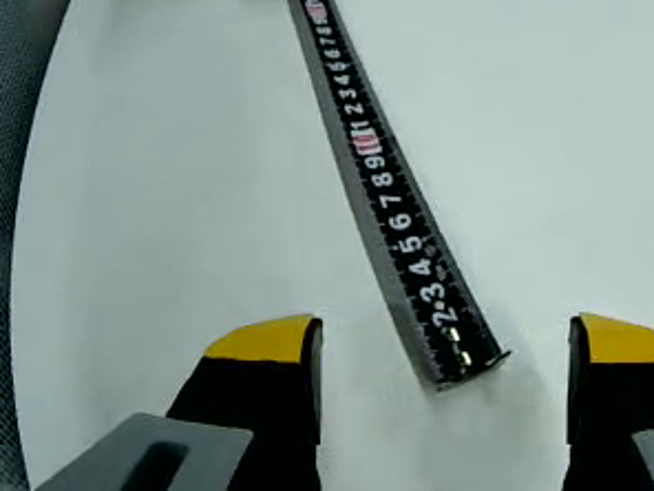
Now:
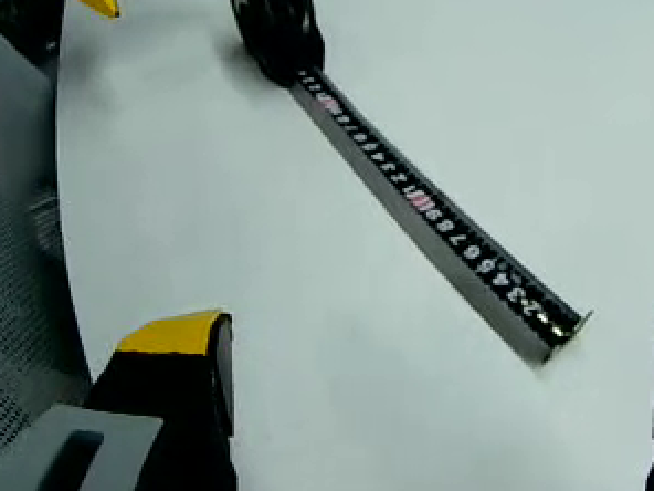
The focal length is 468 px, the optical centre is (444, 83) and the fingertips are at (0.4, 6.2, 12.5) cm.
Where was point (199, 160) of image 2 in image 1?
[174, 56]
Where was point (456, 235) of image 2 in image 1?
[389, 195]
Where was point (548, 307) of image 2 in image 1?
[465, 323]
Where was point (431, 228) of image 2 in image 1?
[363, 179]
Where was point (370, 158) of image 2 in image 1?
[331, 79]
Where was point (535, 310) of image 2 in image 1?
[448, 321]
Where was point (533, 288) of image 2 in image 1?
[456, 291]
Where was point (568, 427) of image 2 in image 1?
[465, 471]
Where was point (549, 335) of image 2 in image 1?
[451, 359]
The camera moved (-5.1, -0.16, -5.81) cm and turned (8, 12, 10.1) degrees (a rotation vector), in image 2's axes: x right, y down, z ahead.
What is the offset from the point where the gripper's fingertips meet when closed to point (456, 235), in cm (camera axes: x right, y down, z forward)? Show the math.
Match in image 1: (389, 195)
Lens distortion: small
Corrected for the turn = (389, 195) rotated by (-8, -12, -10.1) degrees = (310, 292)
Shift in x = 310 − 456 = -146 px
Pixels from centre = 310 − 444 = -134 px
Depth = (focal length × move right − pixels from centre × move ahead) / shift = (468 × (-5.1) − (-134) × (-5.81)) / (-146) = (-2386.8 − 778.54) / (-146) = -3165.34 / (-146) = 21.7 cm
Right of the camera ≈ 0.6 cm
Down from the camera ≈ 7.3 cm
Offset = (right, down, depth) − fingertips = (0.6, 7.3, 21.7) − (0.4, 6.2, 12.5) = (0.2, 1.1, 9.2) cm
Would the fingertips close on that exact spot? no
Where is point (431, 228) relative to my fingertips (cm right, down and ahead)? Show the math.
Match in image 1: (363, 179)
Lens distortion: small
Corrected for the turn = (363, 179) rotated by (-8, -12, -10.1) degrees = (278, 281)
Shift in x = 278 − 431 = -153 px
Pixels from centre = 278 − 444 = -166 px
Depth = (focal length × move right − pixels from centre × move ahead) / shift = (468 × (-5.1) − (-166) × (-5.81)) / (-153) = (-2386.8 − 964.46) / (-153) = -3351.26 / (-153) = 21.9 cm
Right of the camera ≈ -0.6 cm
Down from the camera ≈ 7.0 cm
Offset = (right, down, depth) − fingertips = (-0.6, 7.0, 21.9) − (0.4, 6.2, 12.5) = (-1.0, 0.8, 9.4) cm
Would the fingertips close on that exact spot? no
